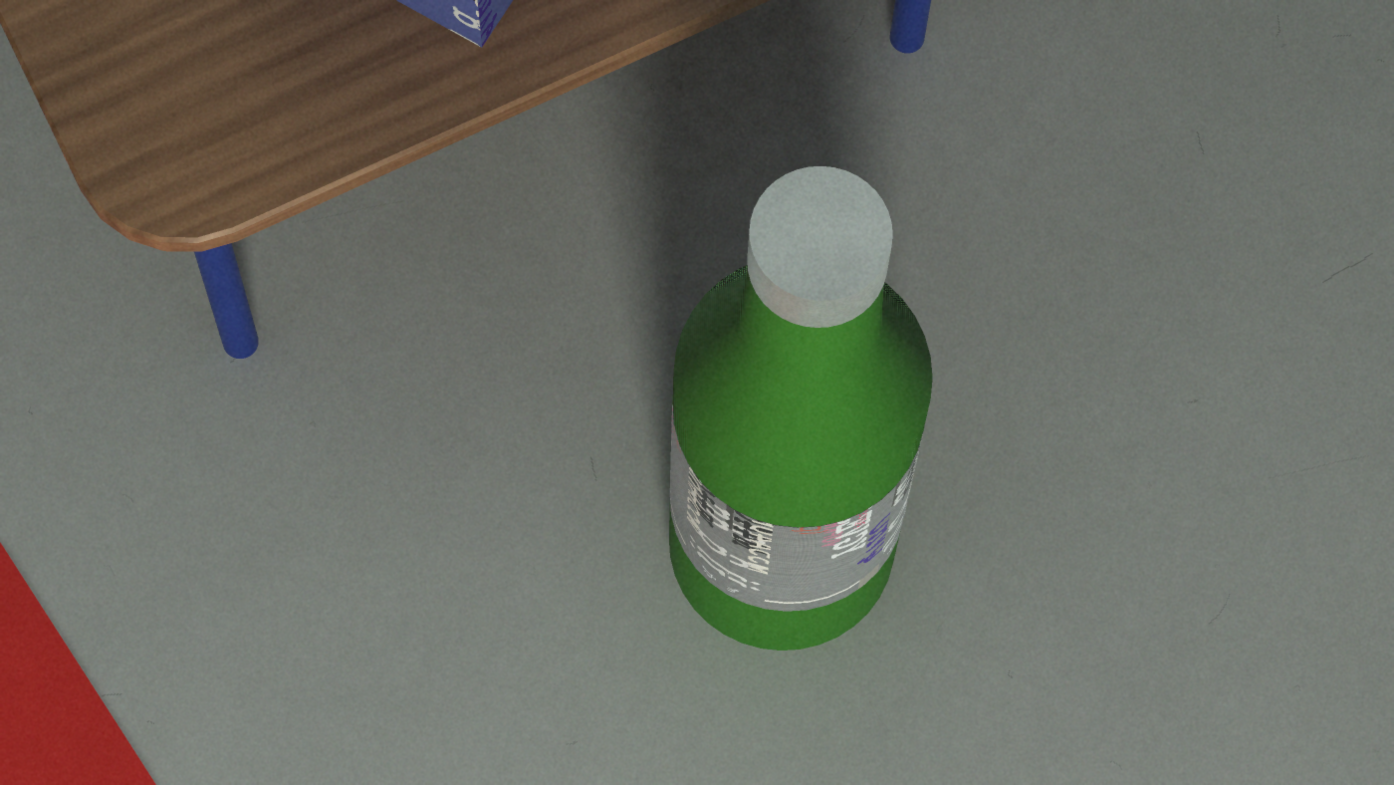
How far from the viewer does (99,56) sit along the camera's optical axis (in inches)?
37.03

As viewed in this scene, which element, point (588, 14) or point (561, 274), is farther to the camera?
point (561, 274)

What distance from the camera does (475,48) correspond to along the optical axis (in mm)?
943

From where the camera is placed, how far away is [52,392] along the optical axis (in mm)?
1045

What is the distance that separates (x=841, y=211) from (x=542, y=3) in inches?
6.15

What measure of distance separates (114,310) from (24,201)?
0.133 ft

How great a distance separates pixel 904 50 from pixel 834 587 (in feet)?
0.584

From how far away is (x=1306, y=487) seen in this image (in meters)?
1.042

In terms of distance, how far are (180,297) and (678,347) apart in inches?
7.96

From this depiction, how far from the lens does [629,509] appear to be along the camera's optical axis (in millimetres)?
1038

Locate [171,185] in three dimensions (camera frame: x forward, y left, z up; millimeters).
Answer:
(930, 125, 49)

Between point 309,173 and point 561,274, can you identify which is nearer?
point 309,173

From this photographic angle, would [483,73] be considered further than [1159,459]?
No

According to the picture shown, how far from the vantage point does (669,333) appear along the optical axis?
1.053 meters

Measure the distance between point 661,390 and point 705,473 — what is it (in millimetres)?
139

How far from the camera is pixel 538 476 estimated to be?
1.040m

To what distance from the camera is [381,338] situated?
1.052 metres

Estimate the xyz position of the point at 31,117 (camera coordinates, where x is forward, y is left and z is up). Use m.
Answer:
(1.070, 0.182, 0.075)

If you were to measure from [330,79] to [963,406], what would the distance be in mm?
209

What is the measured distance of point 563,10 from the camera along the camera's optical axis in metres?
0.946

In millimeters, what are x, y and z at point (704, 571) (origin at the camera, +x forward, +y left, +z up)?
(986, -2, -45)
